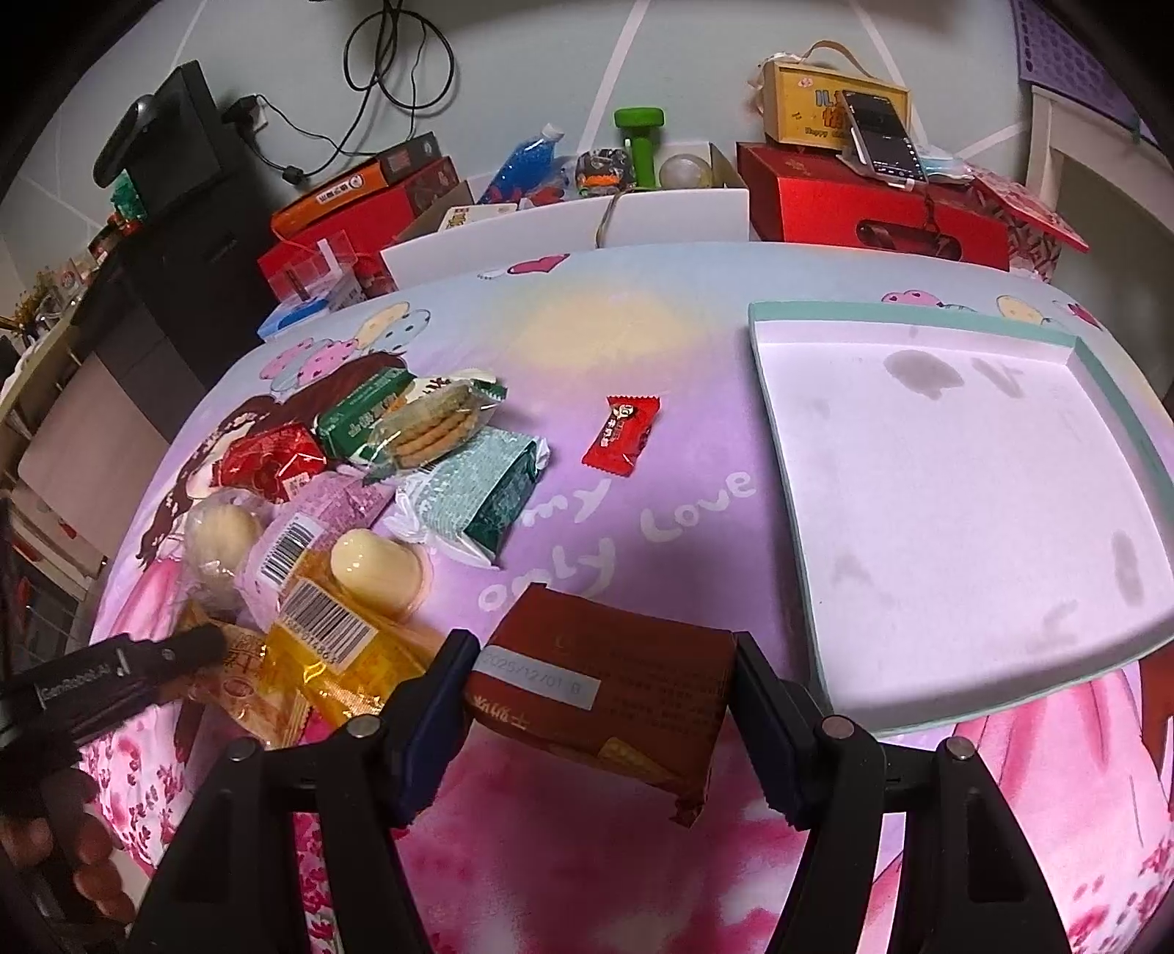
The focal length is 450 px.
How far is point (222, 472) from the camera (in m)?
0.202
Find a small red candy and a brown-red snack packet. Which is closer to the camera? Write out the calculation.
Small red candy: pixel (622, 434), depth ~ 20.9 cm
Brown-red snack packet: pixel (610, 683), depth ~ 10.0 cm
Compare the depths: 10.0 < 20.9
Closer: brown-red snack packet
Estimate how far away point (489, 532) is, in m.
0.190
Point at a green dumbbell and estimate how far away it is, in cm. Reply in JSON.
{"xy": [643, 140], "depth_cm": 48.1}
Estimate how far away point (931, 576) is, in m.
0.150
